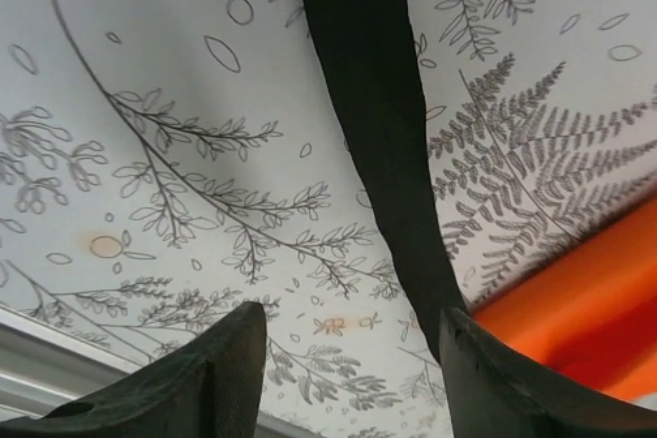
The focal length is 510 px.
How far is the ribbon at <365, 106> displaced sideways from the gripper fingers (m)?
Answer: About 0.003 metres right.
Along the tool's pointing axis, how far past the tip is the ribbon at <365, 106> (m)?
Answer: Roughly 0.042 metres.
